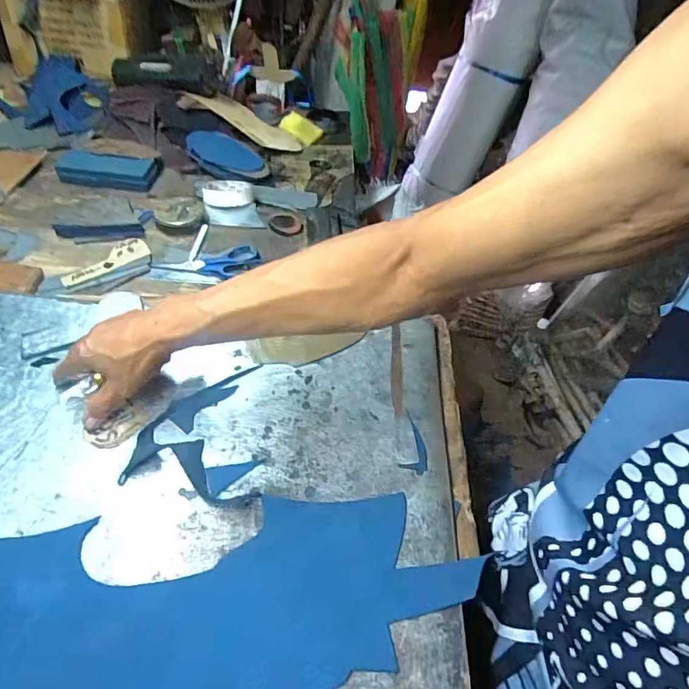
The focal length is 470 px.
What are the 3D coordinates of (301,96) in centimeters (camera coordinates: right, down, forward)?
(-9.9, -57.3, 109.1)

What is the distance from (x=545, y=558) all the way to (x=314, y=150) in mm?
886

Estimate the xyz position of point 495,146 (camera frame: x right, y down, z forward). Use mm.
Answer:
(637, -837, 1994)

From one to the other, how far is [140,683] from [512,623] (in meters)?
0.305

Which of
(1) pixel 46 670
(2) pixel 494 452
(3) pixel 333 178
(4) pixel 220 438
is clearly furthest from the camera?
(2) pixel 494 452

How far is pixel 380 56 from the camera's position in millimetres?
1034

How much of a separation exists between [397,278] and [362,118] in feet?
2.633

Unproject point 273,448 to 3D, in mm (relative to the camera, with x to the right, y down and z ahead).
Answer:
(-71, 105, 477)

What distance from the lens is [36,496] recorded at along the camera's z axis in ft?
1.403

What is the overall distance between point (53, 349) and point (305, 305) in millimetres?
336

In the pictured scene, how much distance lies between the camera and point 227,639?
36.5cm

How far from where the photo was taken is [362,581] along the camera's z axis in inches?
15.75

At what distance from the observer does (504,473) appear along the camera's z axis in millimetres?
1517

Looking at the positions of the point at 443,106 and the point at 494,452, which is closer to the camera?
the point at 494,452

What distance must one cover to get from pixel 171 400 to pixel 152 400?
1.9cm

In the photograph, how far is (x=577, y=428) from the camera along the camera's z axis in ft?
5.113

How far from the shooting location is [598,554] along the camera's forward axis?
293 mm

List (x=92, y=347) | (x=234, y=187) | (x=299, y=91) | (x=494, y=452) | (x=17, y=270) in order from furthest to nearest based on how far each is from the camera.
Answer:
1. (x=494, y=452)
2. (x=299, y=91)
3. (x=234, y=187)
4. (x=17, y=270)
5. (x=92, y=347)

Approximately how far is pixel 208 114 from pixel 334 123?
10.82 inches

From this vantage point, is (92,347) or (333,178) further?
(333,178)

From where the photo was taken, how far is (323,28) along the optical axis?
3.398ft

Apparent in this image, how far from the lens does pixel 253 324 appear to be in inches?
16.02

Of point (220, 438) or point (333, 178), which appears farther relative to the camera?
point (333, 178)
